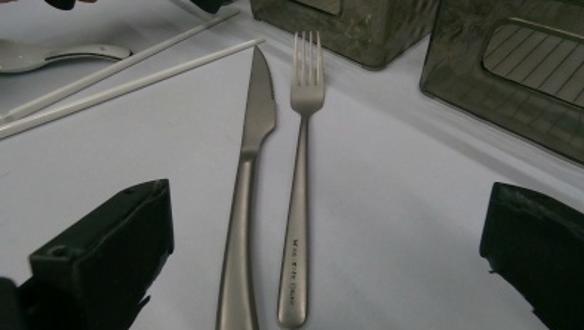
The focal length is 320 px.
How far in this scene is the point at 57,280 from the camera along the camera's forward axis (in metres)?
0.06

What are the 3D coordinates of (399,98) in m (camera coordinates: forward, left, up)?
(0.214, -0.071, 0.044)

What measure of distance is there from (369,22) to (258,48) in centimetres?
9.6

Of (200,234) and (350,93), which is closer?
(200,234)

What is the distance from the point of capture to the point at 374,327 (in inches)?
5.09

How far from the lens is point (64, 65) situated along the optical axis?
0.947 ft

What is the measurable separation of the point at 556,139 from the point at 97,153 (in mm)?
274

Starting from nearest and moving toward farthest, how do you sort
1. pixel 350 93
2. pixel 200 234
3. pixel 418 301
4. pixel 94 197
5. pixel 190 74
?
pixel 418 301 → pixel 200 234 → pixel 94 197 → pixel 350 93 → pixel 190 74

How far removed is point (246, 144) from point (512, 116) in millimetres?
154

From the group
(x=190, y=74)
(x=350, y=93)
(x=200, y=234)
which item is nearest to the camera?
(x=200, y=234)

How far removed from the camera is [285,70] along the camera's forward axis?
0.812 feet

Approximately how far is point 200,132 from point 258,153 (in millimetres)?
47

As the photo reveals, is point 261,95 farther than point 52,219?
Yes

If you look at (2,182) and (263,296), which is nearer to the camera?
(263,296)

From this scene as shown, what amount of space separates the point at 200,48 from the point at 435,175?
0.22 meters

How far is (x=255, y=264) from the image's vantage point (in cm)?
15.2

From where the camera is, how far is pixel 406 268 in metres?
0.14

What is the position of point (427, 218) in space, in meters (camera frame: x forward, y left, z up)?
(0.157, -0.067, -0.026)

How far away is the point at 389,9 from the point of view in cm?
20.6

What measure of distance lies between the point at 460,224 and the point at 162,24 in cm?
31.7

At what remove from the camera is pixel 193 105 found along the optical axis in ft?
0.76

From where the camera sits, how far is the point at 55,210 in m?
0.18

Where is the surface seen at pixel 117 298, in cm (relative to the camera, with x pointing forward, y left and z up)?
(6.5, 3.5, -2.7)
